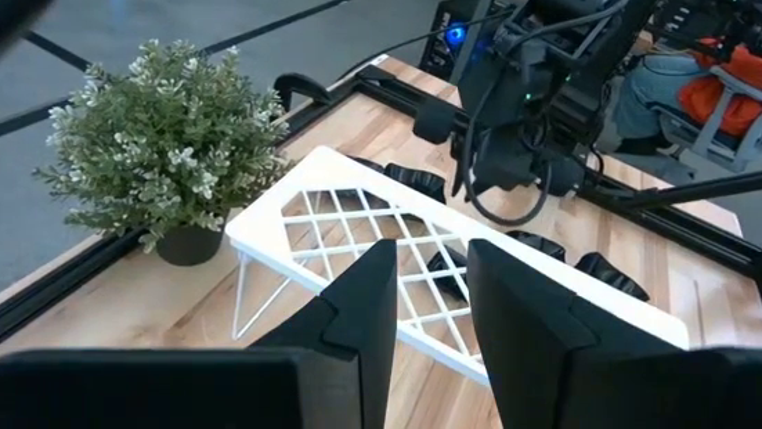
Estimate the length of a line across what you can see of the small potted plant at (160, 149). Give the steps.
Real size ≈ 18.1 cm
Edges: (93, 228), (237, 60)
Apparent size = √((237 − 93)² + (228 − 60)²) = 221 px
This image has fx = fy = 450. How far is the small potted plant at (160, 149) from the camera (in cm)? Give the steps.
Depth = focal length × real size / apparent size = 450 × 18.1 / 221 = 36.9 cm
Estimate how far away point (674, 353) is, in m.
0.040
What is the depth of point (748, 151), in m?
1.907
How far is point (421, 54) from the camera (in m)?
3.082
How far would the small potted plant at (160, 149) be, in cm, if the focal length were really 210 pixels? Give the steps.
Depth = focal length × real size / apparent size = 210 × 18.1 / 221 = 17.2 cm
